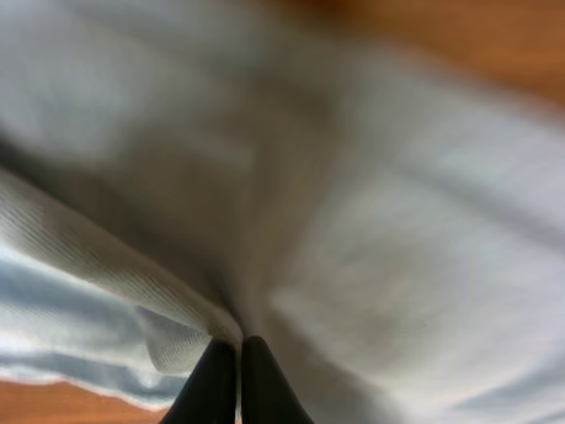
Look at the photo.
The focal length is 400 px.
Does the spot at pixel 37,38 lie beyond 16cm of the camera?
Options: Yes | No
No

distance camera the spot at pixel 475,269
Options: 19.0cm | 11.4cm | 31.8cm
11.4cm

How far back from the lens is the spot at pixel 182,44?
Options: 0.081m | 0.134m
0.081m

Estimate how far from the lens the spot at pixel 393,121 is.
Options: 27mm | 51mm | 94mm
94mm

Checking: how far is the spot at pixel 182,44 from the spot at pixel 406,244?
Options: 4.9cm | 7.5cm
7.5cm

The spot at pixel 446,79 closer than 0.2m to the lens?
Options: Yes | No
Yes

